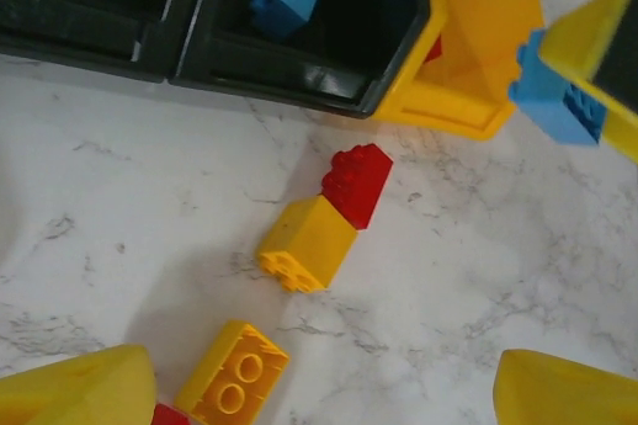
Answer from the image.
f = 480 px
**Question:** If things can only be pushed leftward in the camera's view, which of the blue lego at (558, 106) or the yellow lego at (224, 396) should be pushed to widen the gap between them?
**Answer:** the yellow lego

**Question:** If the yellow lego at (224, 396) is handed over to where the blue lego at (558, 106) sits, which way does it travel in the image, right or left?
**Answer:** right

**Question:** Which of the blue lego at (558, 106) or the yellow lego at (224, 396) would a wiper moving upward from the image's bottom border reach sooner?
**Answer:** the yellow lego

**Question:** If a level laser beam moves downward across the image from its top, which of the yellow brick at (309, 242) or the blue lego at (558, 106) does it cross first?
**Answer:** the blue lego

